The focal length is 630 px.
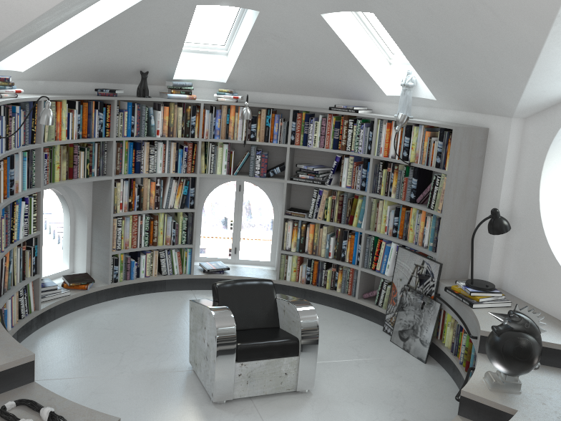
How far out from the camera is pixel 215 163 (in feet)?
22.1

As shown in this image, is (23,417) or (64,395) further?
(64,395)

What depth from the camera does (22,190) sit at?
203 inches

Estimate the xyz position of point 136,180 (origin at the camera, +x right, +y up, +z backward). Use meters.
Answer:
(-1.50, 0.32, -6.54)

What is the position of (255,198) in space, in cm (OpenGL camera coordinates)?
(-129, 62, -3297)

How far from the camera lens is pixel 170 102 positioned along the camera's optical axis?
6366 millimetres

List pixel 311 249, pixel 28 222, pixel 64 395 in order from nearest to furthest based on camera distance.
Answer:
pixel 64 395 < pixel 28 222 < pixel 311 249

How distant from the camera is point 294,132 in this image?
6.63 metres

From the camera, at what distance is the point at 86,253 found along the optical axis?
21.2 feet

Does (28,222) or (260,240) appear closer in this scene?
(28,222)

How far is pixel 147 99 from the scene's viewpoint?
6.19m

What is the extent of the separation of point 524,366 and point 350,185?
9.54 feet

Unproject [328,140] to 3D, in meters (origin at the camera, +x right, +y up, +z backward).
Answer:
(0.49, 0.72, -6.53)

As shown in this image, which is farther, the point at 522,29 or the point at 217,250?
the point at 217,250

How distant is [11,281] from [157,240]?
1766 millimetres

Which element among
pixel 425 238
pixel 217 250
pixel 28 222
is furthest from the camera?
pixel 217 250

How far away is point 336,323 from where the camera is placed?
6356 millimetres

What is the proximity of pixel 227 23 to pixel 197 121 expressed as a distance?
1329cm

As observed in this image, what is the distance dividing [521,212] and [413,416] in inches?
75.7

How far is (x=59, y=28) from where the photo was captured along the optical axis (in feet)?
16.7

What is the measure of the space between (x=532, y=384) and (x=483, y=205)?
182 cm

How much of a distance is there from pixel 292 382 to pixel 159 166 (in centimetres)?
275

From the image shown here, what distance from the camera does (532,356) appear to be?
13.2 ft
